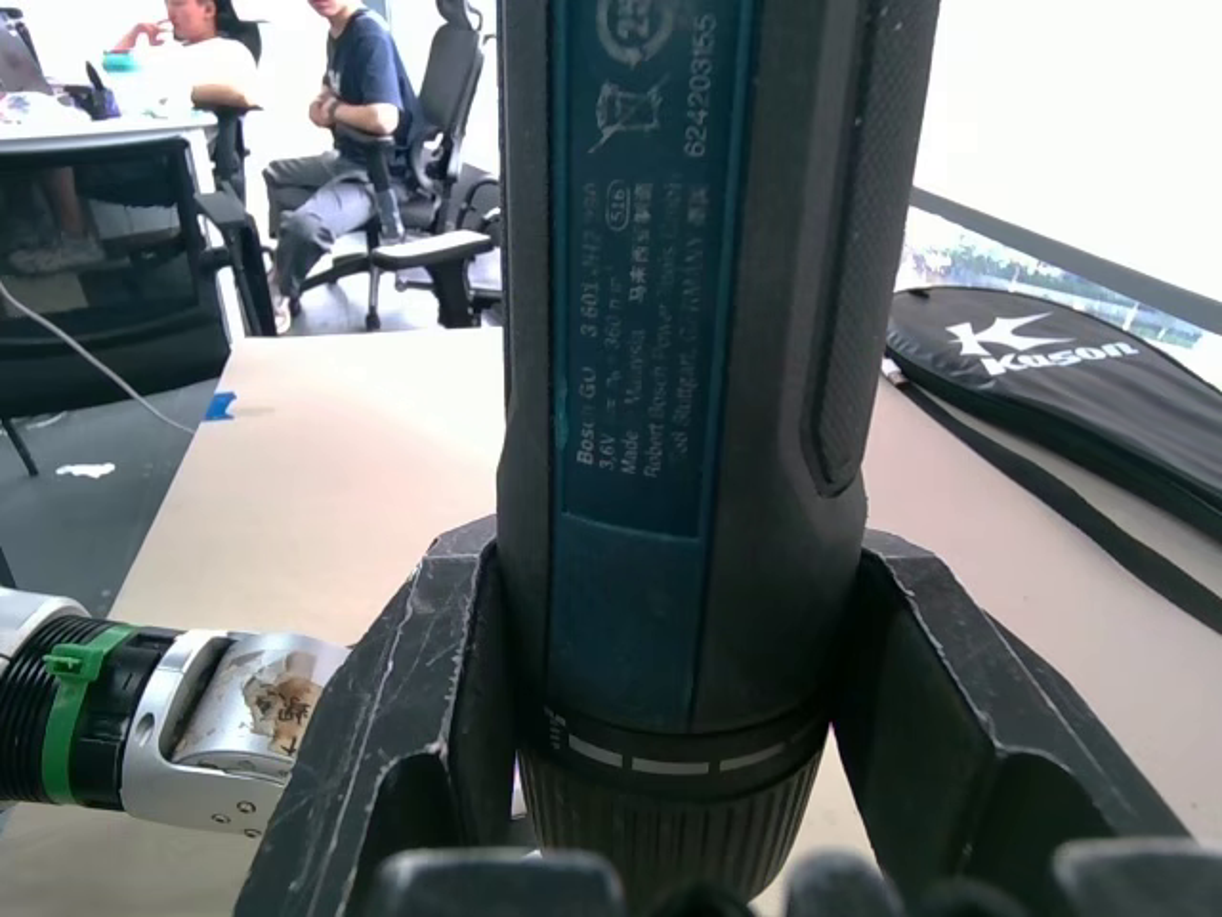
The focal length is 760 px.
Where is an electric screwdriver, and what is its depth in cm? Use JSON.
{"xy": [711, 153], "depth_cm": 5.6}
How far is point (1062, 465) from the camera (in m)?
0.520
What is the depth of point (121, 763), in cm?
21.7
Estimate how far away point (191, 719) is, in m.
0.228
